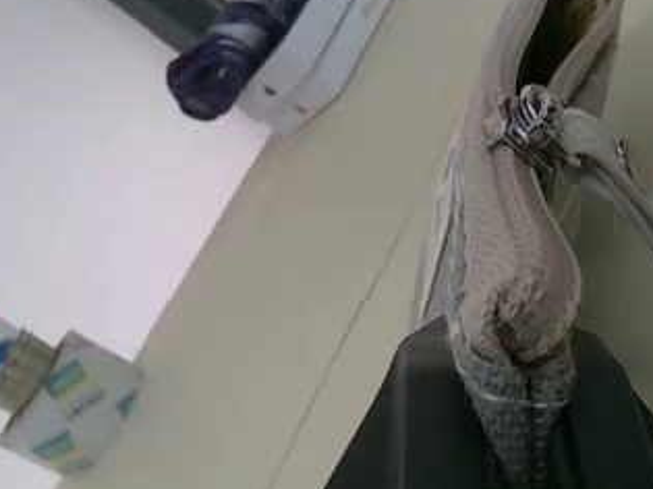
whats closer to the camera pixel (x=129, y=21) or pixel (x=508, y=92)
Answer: pixel (x=508, y=92)
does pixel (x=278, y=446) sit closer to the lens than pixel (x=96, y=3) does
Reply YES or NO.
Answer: YES.
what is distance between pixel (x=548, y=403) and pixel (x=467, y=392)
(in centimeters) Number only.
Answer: 0.7
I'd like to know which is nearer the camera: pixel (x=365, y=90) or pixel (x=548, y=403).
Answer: pixel (x=548, y=403)
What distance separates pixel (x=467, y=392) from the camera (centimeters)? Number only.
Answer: 7.0
